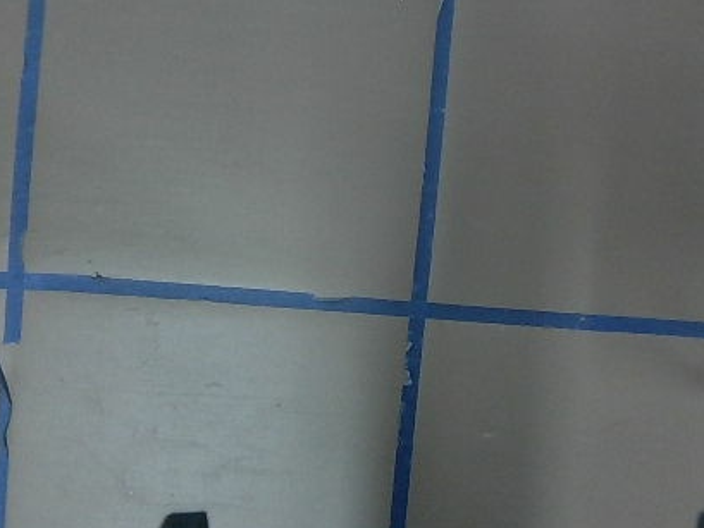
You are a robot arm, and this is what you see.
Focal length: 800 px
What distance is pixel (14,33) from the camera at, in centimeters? 47.4
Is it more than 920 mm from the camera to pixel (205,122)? No
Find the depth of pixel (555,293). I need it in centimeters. 48.6
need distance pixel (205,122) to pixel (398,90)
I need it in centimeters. 11.7
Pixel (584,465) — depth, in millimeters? 492
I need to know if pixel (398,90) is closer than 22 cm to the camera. No
